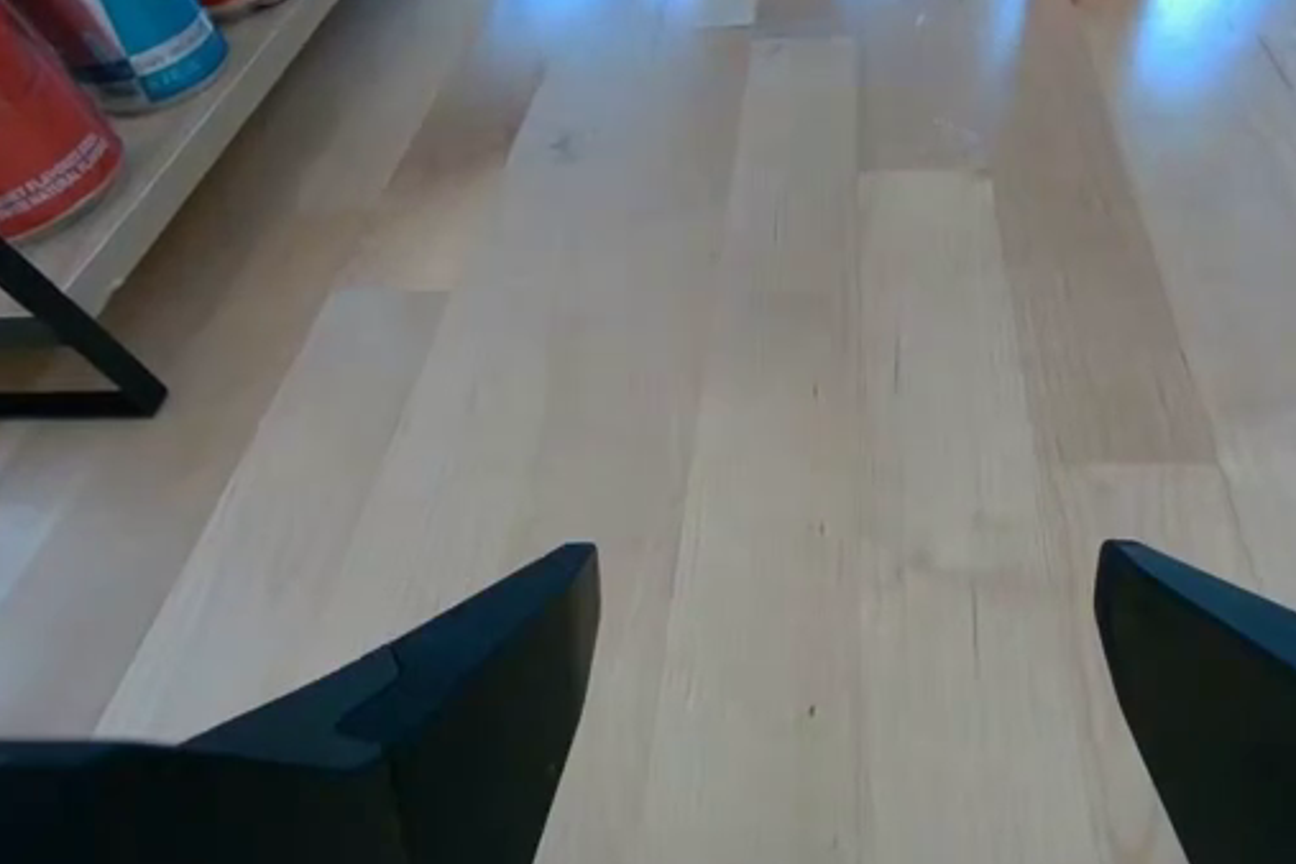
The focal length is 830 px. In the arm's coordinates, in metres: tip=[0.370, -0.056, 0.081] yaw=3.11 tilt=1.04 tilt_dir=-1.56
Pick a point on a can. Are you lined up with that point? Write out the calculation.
Can: pixel (121, 16)
Where the gripper would land if it went straight down: (838, 785)
Offset right in the image ≈ -0.218 m
Offset up in the image ≈ 0.223 m
Image right, in the arm's axes = (cos(yaw), sin(yaw)) = (cos(3.11), sin(3.11)) = (-1.000, 0.032)
Image up, in the arm's axes = (-sin(yaw), cos(yaw)) = (-0.032, -1.000)
Move = offset right · image right + offset up · image up = -0.218 · (-1.000, 0.032) + 0.223 · (-0.032, -1.000) = (0.211, -0.230) m
New position = tip + move = (0.370, -0.056) + (0.211, -0.230) = (0.581, -0.286) m
Distance to move = √(0.211² + (-0.230)²) = 0.312 m
Lined up (within 0.02 m)? 0.312 ≥ 0.02, so no
